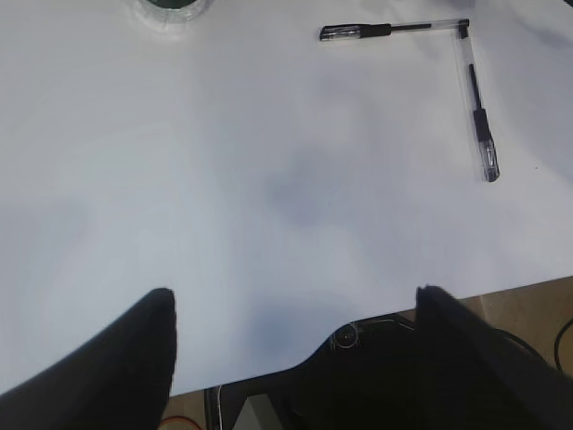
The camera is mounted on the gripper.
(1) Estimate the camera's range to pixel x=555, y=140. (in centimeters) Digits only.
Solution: 43.8
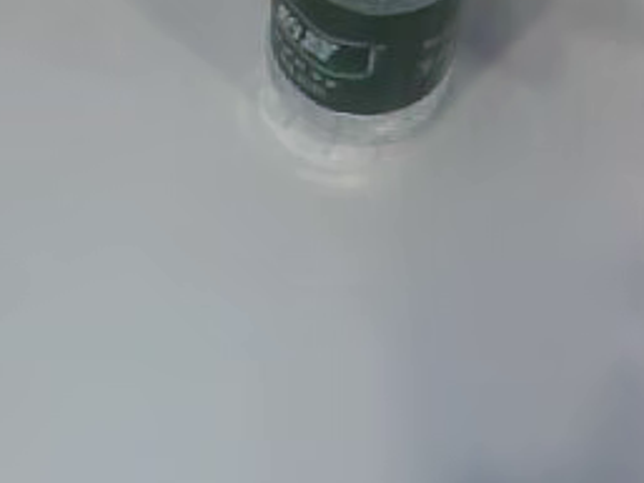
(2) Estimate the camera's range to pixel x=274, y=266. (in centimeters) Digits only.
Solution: 38.8
